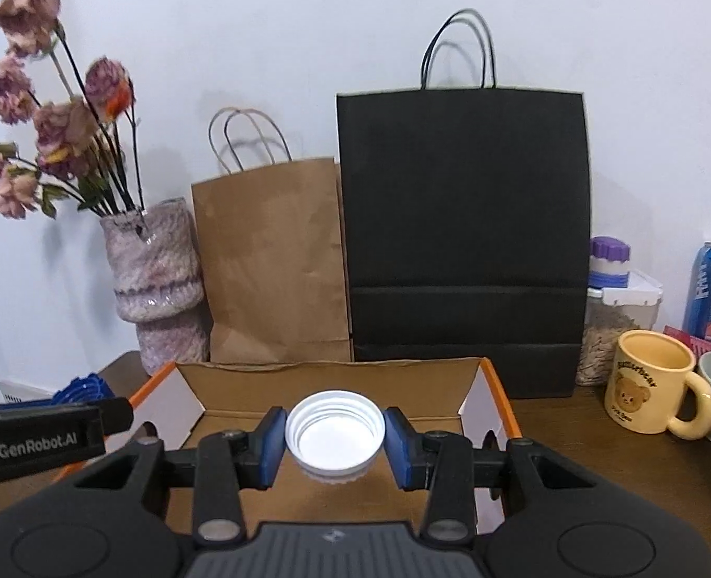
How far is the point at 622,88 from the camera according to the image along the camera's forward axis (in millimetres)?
383

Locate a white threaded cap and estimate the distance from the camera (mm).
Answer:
(335,433), 133 mm

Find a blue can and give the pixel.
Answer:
[710, 291]

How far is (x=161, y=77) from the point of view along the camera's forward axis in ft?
1.60

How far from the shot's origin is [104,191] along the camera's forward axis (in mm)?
447

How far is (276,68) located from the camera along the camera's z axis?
463 millimetres

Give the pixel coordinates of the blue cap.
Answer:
(80,388)

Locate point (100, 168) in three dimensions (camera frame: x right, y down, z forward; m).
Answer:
(-0.322, -0.163, 0.405)

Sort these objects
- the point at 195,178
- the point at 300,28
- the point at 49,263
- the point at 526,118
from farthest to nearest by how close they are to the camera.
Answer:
the point at 49,263 > the point at 195,178 > the point at 300,28 > the point at 526,118

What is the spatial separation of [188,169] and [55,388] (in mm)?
728

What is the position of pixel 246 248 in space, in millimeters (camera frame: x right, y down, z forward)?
(-139, -52, 483)

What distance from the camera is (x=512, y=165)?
13.70 inches

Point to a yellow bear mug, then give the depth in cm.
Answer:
[648,380], 29.6 cm

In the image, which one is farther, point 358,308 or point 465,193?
point 358,308

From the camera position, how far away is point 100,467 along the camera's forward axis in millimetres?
66

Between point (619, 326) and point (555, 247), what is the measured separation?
0.427ft

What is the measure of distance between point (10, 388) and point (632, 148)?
1.58m

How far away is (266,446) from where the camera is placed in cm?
9.8

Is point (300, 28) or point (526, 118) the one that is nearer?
point (526, 118)

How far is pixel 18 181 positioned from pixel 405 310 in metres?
0.52

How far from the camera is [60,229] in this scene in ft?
2.02
